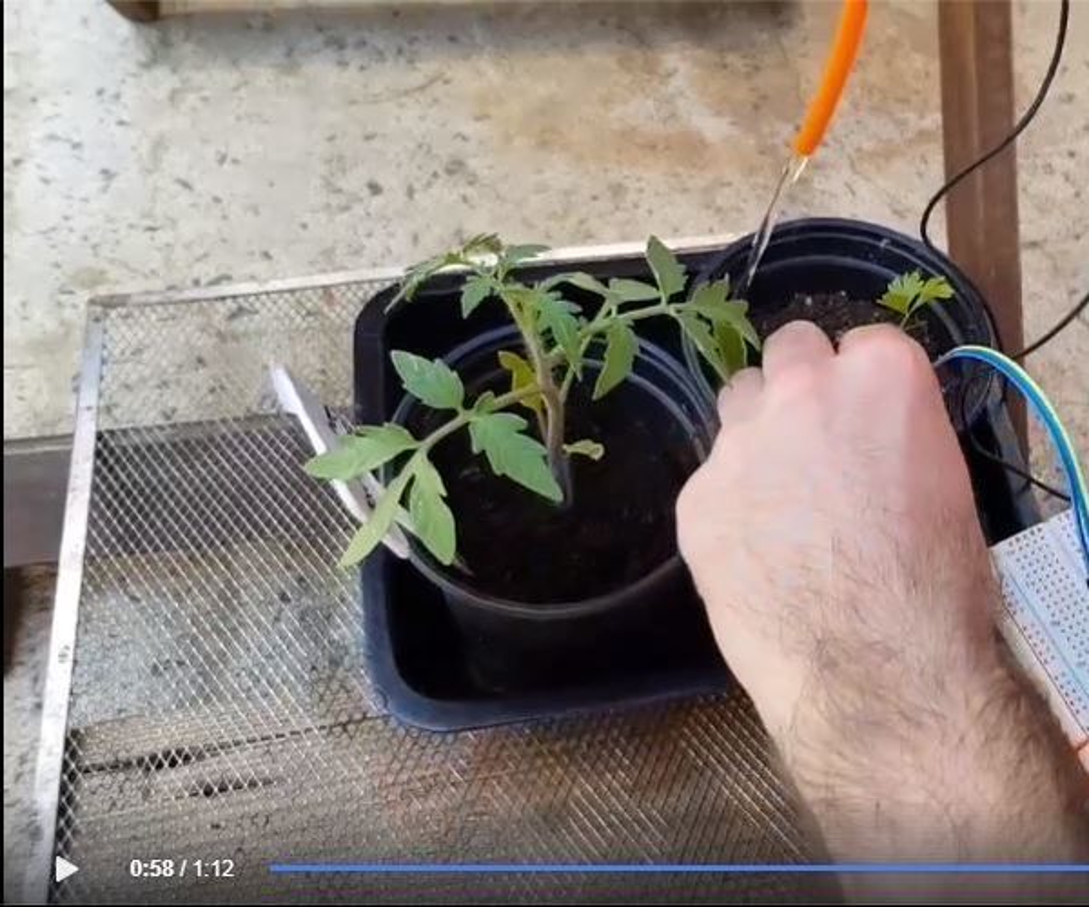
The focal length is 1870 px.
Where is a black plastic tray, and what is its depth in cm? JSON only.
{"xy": [610, 679], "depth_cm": 73.4}
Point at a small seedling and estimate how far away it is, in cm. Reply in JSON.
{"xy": [529, 380], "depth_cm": 69.5}
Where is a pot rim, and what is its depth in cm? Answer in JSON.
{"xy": [605, 597], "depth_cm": 70.7}
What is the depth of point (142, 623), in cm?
80.4
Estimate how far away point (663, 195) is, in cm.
96.6
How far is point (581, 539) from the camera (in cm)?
74.4
